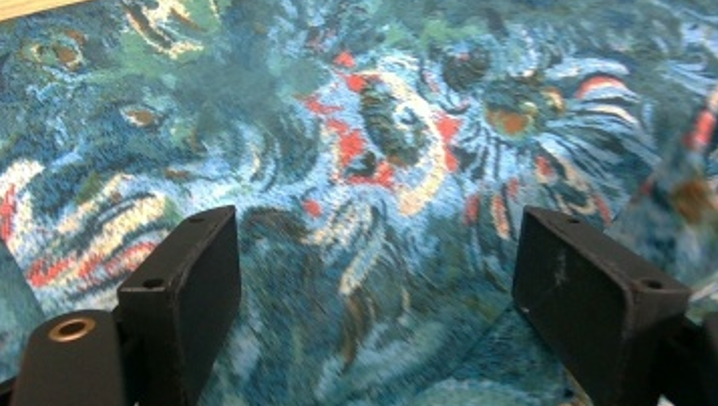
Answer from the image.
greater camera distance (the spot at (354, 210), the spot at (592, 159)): the spot at (592, 159)
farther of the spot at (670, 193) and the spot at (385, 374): the spot at (670, 193)
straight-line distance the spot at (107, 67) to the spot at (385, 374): 15 centimetres
